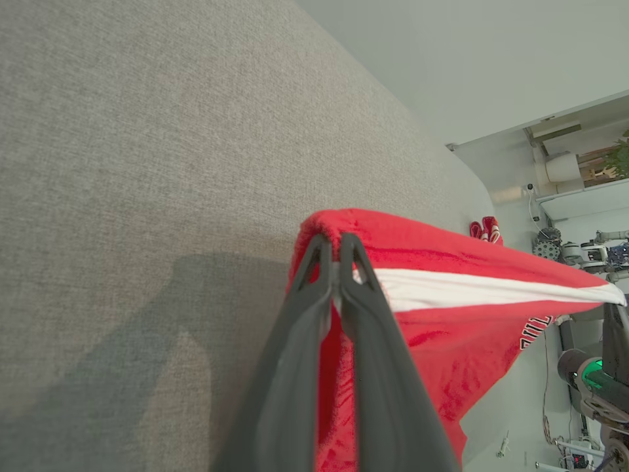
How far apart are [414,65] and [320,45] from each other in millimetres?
473

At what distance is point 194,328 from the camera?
155 mm

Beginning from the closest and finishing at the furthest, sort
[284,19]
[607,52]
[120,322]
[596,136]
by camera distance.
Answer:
1. [120,322]
2. [284,19]
3. [607,52]
4. [596,136]

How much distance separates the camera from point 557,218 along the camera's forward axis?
119.85 inches

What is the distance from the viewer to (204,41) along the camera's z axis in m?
0.185

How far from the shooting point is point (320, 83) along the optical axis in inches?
10.37

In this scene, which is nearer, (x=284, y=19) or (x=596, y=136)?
(x=284, y=19)

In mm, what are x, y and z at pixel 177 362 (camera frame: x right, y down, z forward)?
(-62, 57, 148)

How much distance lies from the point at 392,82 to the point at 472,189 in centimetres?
33.0

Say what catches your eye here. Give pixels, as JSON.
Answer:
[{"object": "red cloth", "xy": [430, 288]}]

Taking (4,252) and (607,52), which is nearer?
(4,252)

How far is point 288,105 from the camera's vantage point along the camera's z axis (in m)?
0.226

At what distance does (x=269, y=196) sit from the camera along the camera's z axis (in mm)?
197

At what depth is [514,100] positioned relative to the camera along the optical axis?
2.370 feet

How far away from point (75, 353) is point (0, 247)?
0.152 feet

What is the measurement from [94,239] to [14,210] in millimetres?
27

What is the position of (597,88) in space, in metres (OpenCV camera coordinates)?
(0.623, -0.325, 0.648)

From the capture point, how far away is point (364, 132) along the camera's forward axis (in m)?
0.299
